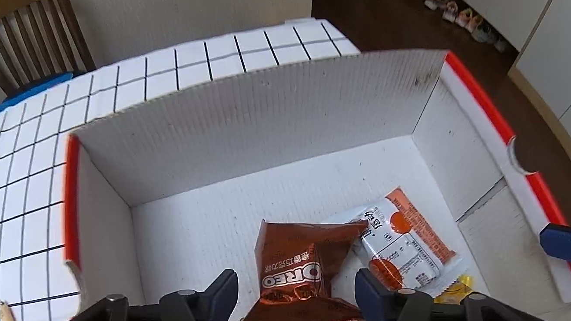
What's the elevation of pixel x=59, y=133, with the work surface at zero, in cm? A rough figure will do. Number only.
0

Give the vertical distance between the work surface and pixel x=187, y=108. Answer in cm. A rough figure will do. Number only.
9

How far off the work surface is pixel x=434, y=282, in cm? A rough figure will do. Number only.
2

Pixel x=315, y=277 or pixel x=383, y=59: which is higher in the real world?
pixel x=383, y=59

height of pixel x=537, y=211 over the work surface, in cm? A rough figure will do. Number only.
9

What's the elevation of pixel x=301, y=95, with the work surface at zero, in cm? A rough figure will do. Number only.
8

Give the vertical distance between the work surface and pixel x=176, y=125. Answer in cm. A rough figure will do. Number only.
8

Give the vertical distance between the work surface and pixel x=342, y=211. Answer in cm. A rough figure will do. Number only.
0

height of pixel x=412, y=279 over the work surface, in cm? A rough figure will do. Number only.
3

